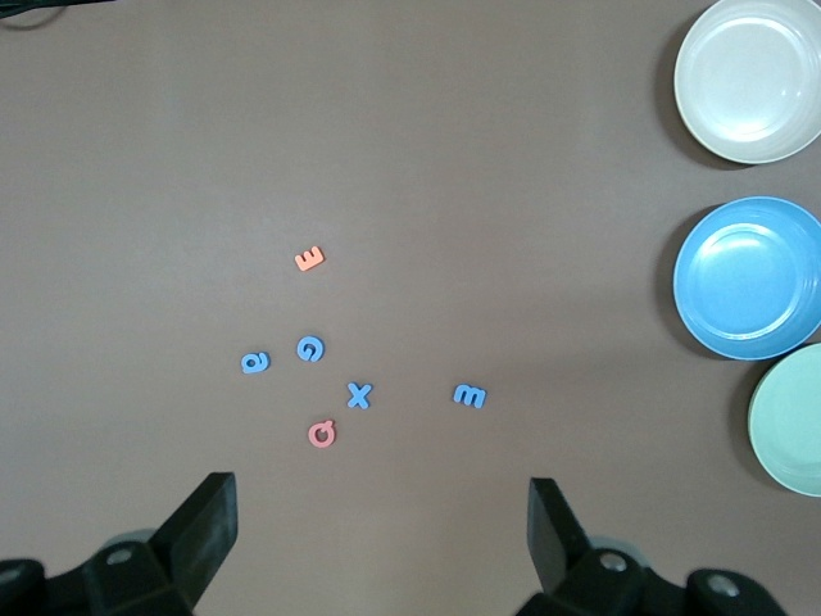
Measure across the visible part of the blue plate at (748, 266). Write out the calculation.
Actual size ≈ 19.8 cm
Edge pixels: (747, 198), (747, 359)
Size in pixels = 359 - 198 = 161 px
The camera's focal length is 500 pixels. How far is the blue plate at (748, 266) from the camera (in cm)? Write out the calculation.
Distance = focal length · actual size / size in pixels = 500 · 19.8 / 161 = 61.5 cm
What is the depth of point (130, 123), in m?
0.613
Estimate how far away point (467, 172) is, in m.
0.615
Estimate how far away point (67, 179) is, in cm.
61.9
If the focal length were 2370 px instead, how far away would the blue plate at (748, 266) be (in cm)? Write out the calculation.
Distance = focal length · actual size / size in pixels = 2370 · 19.8 / 161 = 291.5 cm
